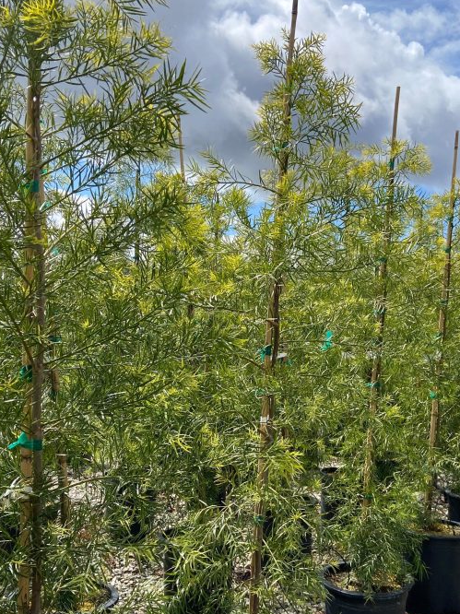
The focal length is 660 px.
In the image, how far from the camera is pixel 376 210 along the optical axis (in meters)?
3.30

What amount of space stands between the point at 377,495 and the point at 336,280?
1.36 meters

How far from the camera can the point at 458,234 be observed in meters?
4.64

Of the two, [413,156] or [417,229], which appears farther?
[417,229]

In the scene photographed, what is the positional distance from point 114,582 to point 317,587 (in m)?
2.11

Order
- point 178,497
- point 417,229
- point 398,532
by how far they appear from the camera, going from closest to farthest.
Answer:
point 178,497 → point 398,532 → point 417,229

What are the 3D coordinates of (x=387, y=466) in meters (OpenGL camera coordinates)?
(1.21, -1.22, -4.93)

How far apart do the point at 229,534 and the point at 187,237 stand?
104 cm

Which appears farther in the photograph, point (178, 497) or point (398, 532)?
point (398, 532)

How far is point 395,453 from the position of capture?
13.5ft

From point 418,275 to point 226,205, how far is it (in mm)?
2163

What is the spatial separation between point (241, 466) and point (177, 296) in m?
0.97

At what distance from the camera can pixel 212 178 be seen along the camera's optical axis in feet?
7.87

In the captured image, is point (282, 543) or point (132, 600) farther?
point (282, 543)

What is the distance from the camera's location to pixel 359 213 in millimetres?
2404

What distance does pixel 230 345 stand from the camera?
1817 millimetres

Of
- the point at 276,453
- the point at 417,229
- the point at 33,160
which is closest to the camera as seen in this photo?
the point at 33,160

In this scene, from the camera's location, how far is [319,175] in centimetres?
238

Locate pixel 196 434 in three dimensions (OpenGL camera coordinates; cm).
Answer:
(-14, -54, -276)

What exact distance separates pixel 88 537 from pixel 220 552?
889 millimetres

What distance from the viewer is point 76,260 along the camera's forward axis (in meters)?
1.62

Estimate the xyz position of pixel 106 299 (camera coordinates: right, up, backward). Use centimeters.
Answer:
(-31, 2, -166)

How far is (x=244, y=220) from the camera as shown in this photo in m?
2.38
